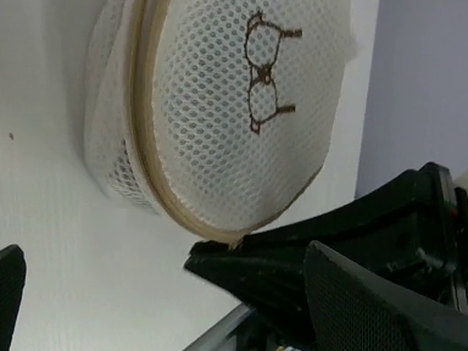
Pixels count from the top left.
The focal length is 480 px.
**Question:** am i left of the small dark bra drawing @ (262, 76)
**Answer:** yes

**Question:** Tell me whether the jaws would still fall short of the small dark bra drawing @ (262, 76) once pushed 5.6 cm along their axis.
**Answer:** yes

